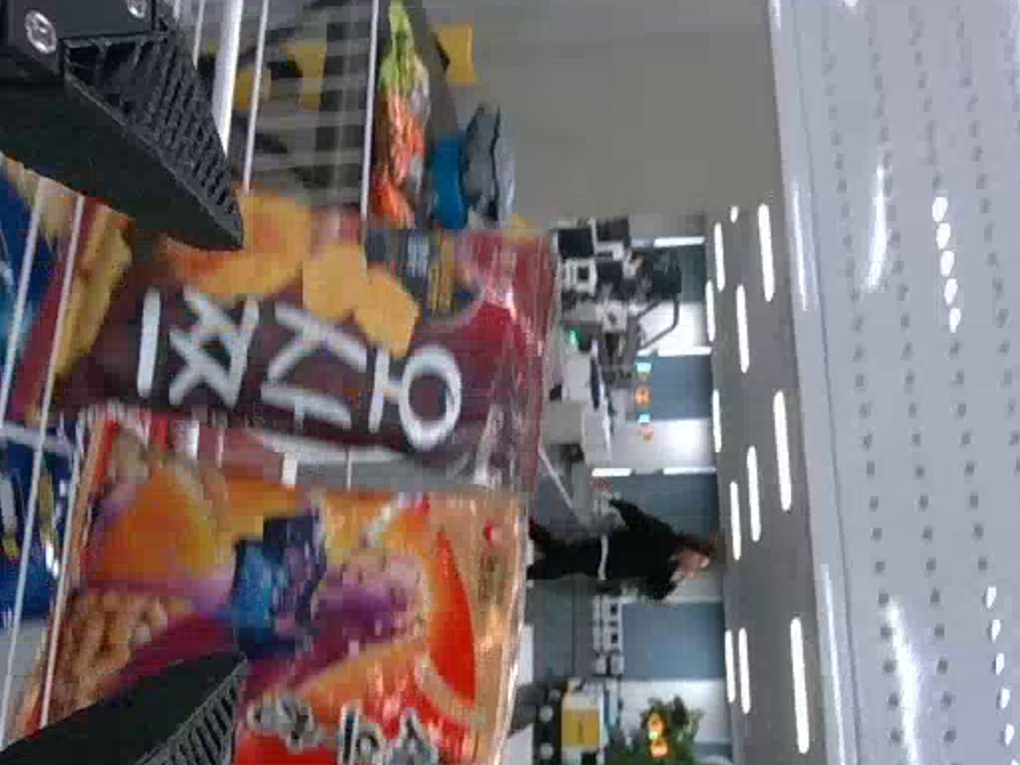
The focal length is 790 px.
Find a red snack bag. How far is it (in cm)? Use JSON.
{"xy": [371, 606], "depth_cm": 34.9}
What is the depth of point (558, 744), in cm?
707.0
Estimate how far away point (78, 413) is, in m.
0.365
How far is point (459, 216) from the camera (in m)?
1.598
